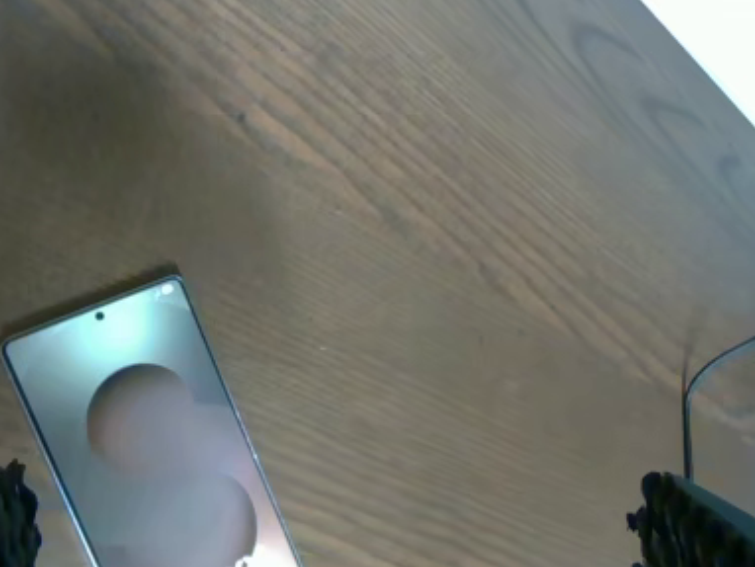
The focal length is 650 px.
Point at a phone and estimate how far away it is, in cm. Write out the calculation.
Pixel: (113, 370)
Edges: (72, 512), (247, 438)
Apparent span = sqrt((247 - 72)^2 + (512 - 438)^2) = 190 px
Real span: about 7.6 cm
Distance = focal length * real span / apparent span = 650 * 7.6 / 190 = 26.0 cm
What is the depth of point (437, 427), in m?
0.36
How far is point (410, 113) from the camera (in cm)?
39.1
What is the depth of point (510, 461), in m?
0.40
